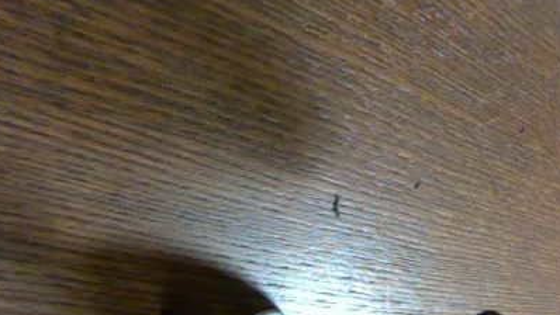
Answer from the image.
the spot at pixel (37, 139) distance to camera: 7.7 centimeters
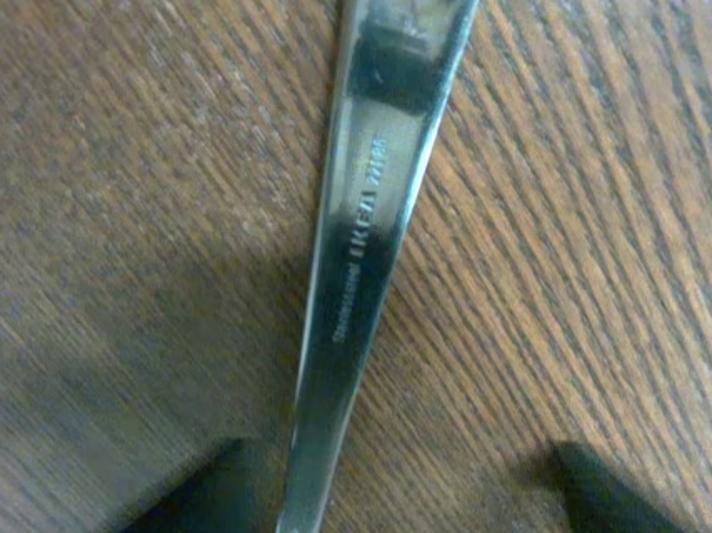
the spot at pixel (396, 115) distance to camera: 7.6 centimeters
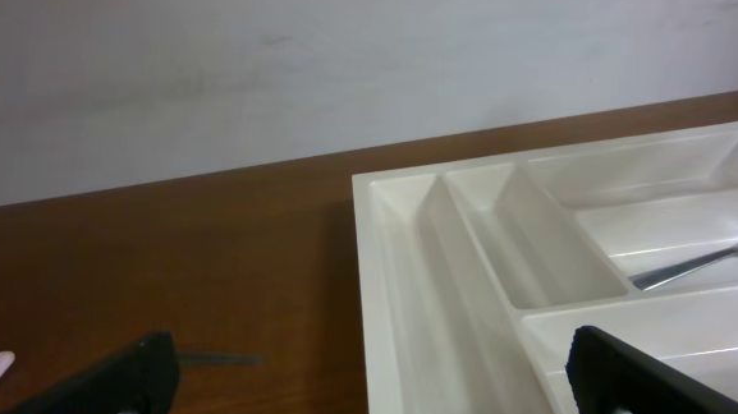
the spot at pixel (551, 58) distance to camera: 58.0 centimeters
